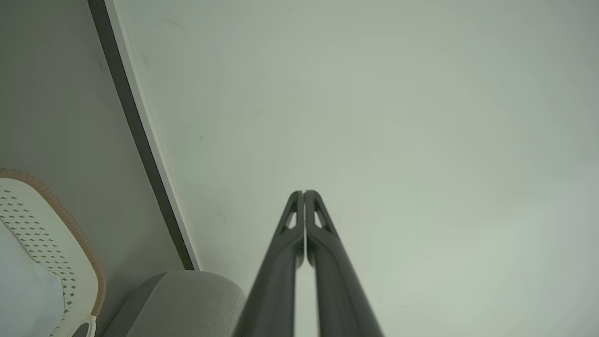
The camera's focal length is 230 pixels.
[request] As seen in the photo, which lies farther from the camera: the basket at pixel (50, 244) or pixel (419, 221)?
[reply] Pixel (419, 221)
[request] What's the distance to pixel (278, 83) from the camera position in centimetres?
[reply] 59.3 cm
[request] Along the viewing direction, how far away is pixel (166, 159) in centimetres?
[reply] 70.8 cm
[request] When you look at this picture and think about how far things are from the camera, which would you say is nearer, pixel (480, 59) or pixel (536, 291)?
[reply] Pixel (480, 59)
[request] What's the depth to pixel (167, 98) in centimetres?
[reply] 62.0 cm
